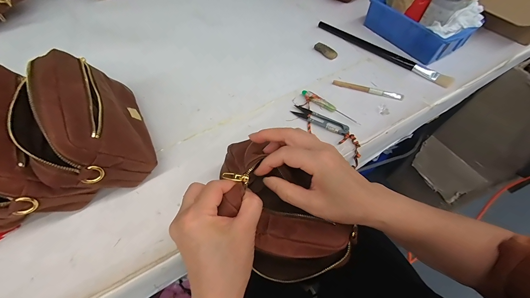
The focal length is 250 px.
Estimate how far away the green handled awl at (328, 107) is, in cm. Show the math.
Opposite edges: (301, 94), (359, 123)
Physical span across the line of sight ~ 11.3 cm
Span in pixels = sqrt((359 - 301)**2 + (123 - 94)**2) = 65 px
Depth = focal length * physical span / span in pixels = 250 * 11.3 / 65 = 43.5 cm
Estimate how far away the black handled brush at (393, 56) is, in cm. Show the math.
Opposite edges: (318, 26), (452, 84)
Physical span across the line of sight ~ 30.3 cm
Span in pixels = sqrt((452 - 318)**2 + (84 - 26)**2) = 146 px
Depth = focal length * physical span / span in pixels = 250 * 30.3 / 146 = 51.9 cm
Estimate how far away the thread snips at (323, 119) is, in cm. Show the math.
Opposite edges: (294, 106), (349, 130)
Physical span across the line of sight ~ 10.0 cm
Span in pixels = sqrt((349 - 294)**2 + (130 - 106)**2) = 60 px
Depth = focal length * physical span / span in pixels = 250 * 10.0 / 60 = 41.7 cm
